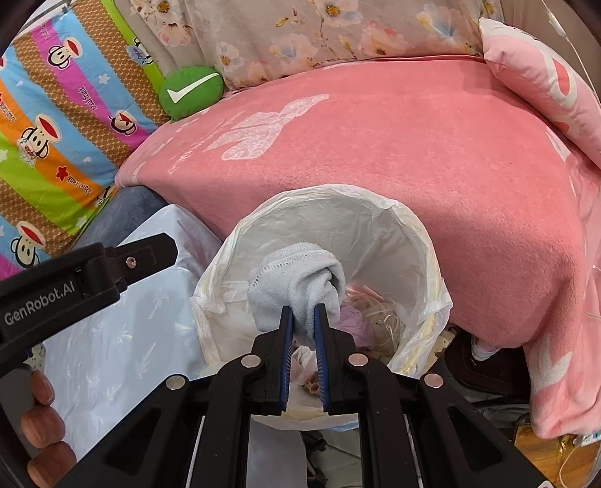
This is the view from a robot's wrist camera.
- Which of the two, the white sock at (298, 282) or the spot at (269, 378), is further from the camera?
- The white sock at (298, 282).
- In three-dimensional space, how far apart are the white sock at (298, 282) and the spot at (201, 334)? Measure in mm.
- About 156 mm.
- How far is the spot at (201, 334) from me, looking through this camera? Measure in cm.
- About 22.0 cm.
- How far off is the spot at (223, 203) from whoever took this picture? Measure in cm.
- About 45.1 cm.
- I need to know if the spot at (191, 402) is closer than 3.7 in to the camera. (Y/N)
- Y.
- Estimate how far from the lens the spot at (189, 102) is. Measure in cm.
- About 98.4 cm.
